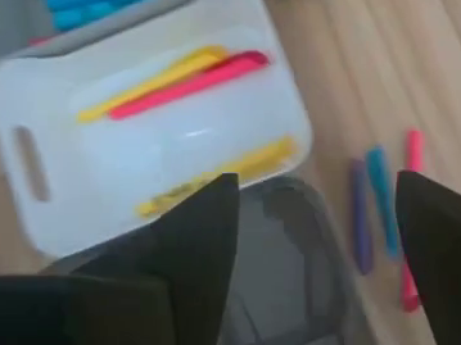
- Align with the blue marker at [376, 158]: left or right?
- Easy: right.
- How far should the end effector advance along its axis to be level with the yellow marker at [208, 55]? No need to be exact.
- About 24 centimetres.
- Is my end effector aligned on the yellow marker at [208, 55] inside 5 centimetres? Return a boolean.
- false
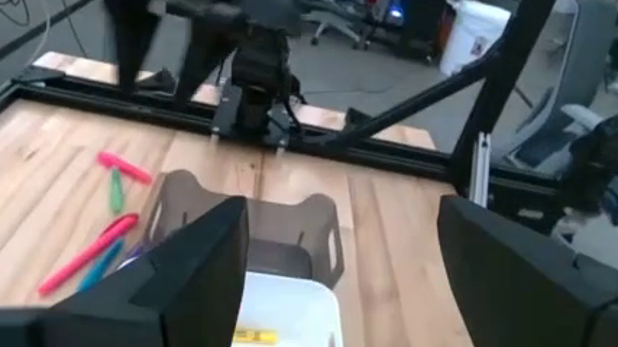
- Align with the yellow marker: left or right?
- Easy: left.
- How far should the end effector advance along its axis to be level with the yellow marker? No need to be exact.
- About 26 centimetres.
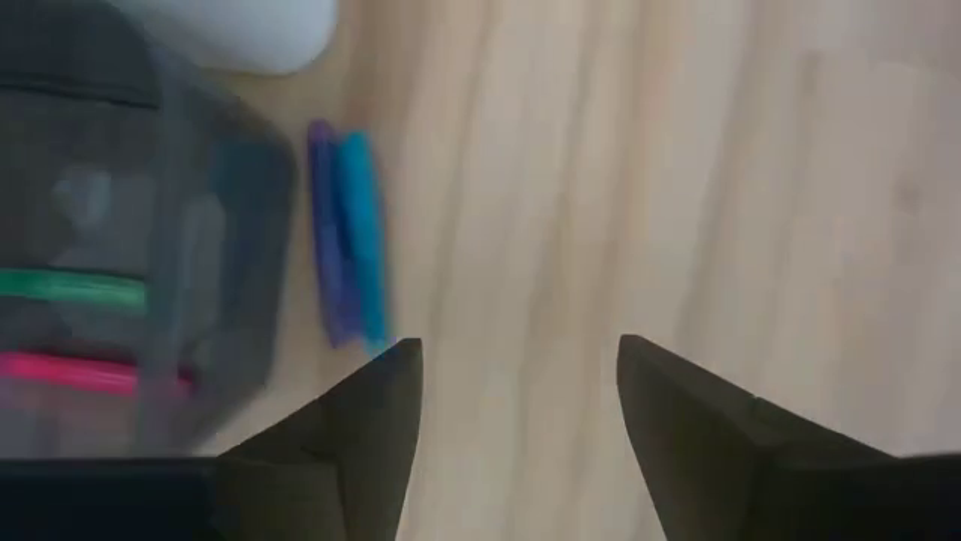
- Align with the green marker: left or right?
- Easy: left.
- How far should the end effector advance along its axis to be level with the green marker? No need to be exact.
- About 9 centimetres.
